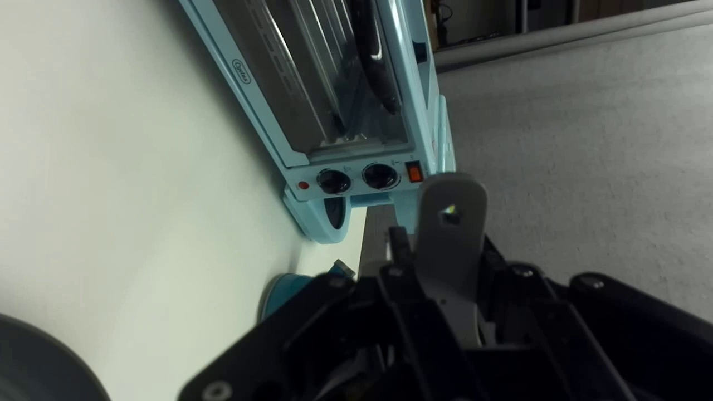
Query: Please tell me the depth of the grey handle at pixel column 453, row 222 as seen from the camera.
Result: 14.3 cm.
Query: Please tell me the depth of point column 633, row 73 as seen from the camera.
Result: 138.7 cm.
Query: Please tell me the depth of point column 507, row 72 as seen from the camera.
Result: 163.3 cm.
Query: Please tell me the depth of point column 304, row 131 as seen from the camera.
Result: 44.7 cm.
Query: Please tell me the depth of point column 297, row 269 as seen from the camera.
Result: 55.7 cm.
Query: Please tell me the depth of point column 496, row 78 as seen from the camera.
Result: 163.3 cm.
